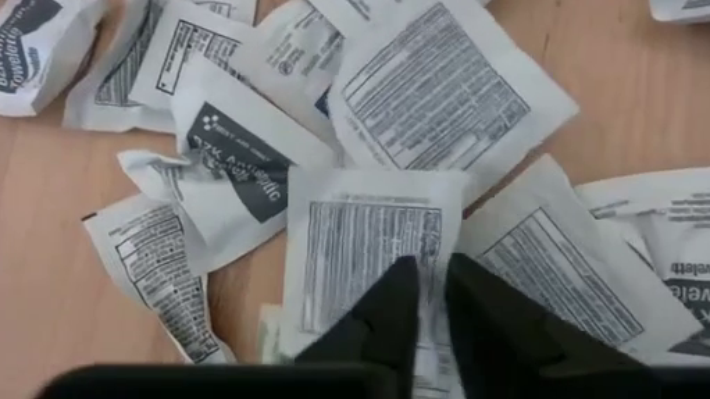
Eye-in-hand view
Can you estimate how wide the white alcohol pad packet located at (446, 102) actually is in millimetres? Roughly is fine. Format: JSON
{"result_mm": 49}

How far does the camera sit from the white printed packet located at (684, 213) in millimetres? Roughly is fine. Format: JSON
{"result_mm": 102}

